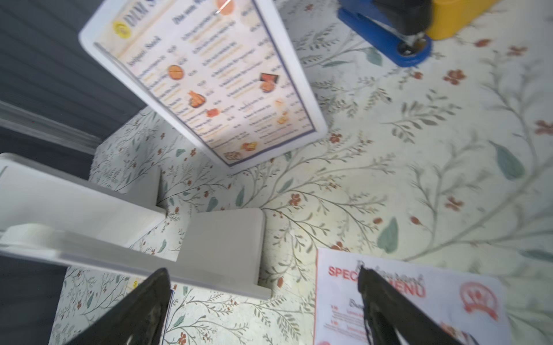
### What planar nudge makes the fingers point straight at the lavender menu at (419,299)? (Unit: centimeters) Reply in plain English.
Shift it 13.0 centimeters to the right and 8.1 centimeters down.

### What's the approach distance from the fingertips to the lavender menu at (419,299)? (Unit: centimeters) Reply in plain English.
Approximately 4.2 centimeters.

